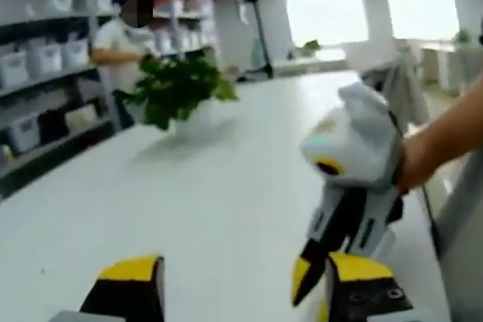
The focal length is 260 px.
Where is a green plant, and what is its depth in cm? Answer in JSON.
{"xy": [172, 86], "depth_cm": 75.7}
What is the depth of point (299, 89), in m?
1.398
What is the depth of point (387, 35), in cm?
414.2
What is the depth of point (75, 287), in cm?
28.5
